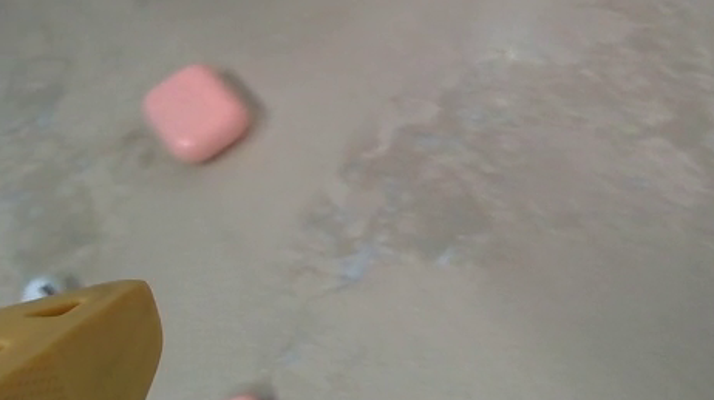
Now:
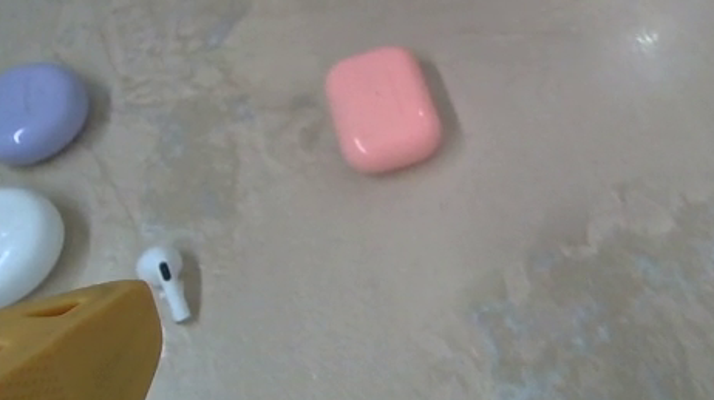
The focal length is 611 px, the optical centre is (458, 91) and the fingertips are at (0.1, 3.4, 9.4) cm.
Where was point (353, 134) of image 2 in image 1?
[175, 137]
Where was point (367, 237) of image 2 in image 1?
[212, 207]
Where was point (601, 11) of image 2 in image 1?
out of view
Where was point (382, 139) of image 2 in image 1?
[199, 131]
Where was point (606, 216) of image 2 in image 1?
[390, 121]
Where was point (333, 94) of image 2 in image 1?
[150, 116]
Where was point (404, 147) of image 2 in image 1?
[220, 131]
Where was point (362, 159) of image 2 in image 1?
[188, 152]
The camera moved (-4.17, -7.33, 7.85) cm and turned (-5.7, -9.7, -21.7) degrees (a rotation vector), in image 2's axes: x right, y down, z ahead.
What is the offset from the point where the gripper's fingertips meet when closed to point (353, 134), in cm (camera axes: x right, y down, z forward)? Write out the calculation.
In image 1: (175, 137)
Lens distortion: small
Without the rotation = (175, 137) rotated by (5.7, 9.7, 21.7) degrees = (303, -7)
Parallax in y = -7 − 134 = -141 px
Pixels from centre = -7 − 91 = -98 px
Depth = (focal length × move down − pixels from centre × move ahead) ÷ parallax = (611 × (-7.33) − (-98) × 7.85) ÷ (-141) = (-4478.63 − (-769.3)) ÷ (-141) = -3709.33 ÷ (-141) = 26.3 cm
Right of the camera = (x − centre x) × depth ÷ focal length = (353 − 458) × 26.3 ÷ 611 = -4.5 cm
Down from the camera = (y − centre y) × depth ÷ focal length = (134 − 91) × 26.3 ÷ 611 = 1.9 cm
Offset = (right, down, depth) − fingertips = (-4.5, 1.9, 26.3) − (0.1, 3.4, 9.4) = (-4.6, -1.5, 16.9) cm
Between the fingers? no
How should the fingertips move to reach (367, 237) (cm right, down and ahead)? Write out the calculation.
In image 1: (212, 207)
Lens distortion: small
Without the rotation = (212, 207) rotated by (5.7, 9.7, 21.7) degrees = (312, 68)
Parallax in y = 68 − 237 = -169 px
Pixels from centre = 68 − 91 = -23 px
Depth = (focal length × move down − pixels from centre × move ahead) ÷ parallax = (611 × (-7.33) − (-23) × 7.85) ÷ (-169) = (-4478.63 − (-180.55)) ÷ (-169) = -4298.08 ÷ (-169) = 25.4 cm
Right of the camera = (x − centre x) × depth ÷ focal length = (367 − 458) × 25.4 ÷ 611 = -3.8 cm
Down from the camera = (y − centre y) × depth ÷ focal length = (237 − 91) × 25.4 ÷ 611 = 6.1 cm
Offset = (right, down, depth) − fingertips = (-3.8, 6.1, 25.4) − (0.1, 3.4, 9.4) = (-3.9, 2.7, 16.0) cm
Between the fingers? no
